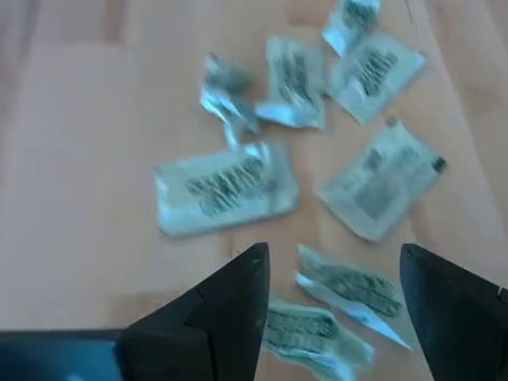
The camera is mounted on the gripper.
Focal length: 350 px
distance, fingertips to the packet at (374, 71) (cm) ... 12.2
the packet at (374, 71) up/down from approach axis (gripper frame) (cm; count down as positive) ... -5.5
